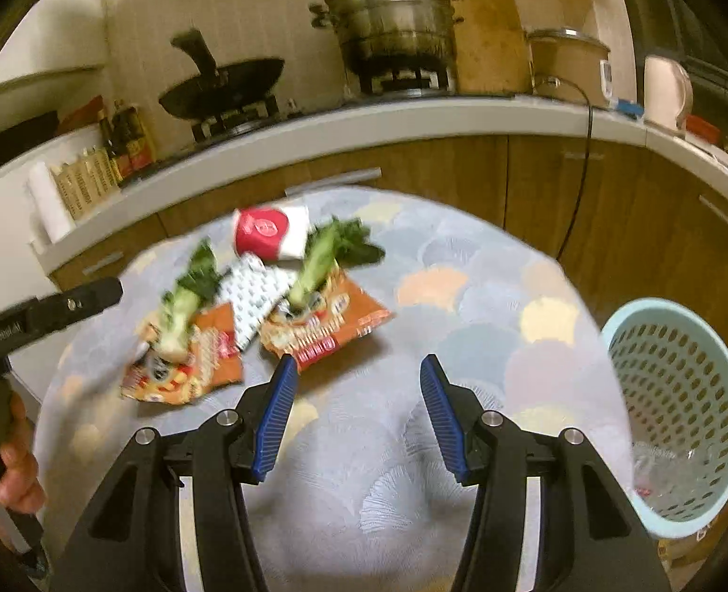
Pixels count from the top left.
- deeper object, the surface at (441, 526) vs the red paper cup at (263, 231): The red paper cup at (263, 231).
